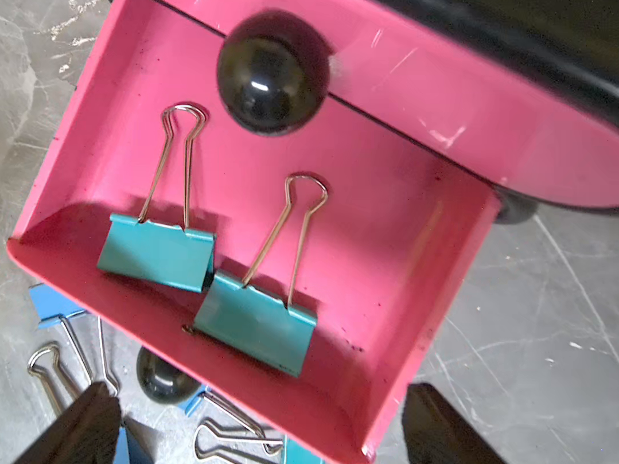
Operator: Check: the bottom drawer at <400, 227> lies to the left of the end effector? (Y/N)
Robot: N
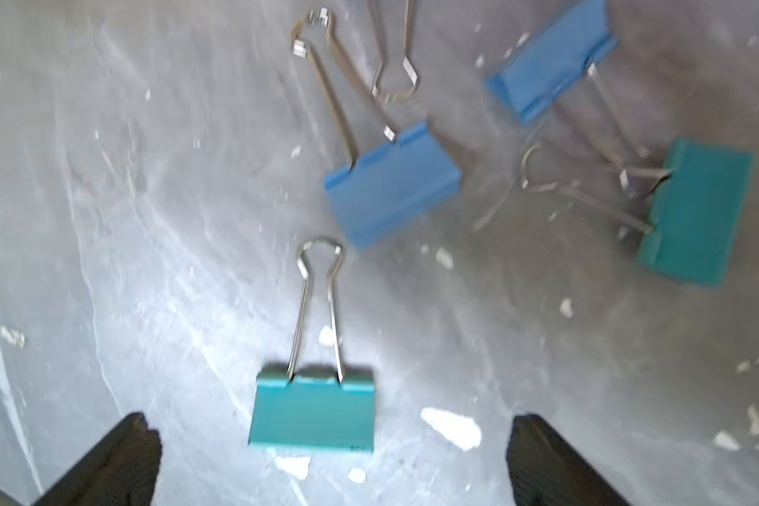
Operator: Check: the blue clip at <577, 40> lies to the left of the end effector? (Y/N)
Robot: N
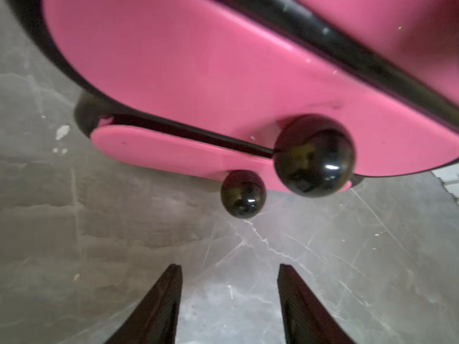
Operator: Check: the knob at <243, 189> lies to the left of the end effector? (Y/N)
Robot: N
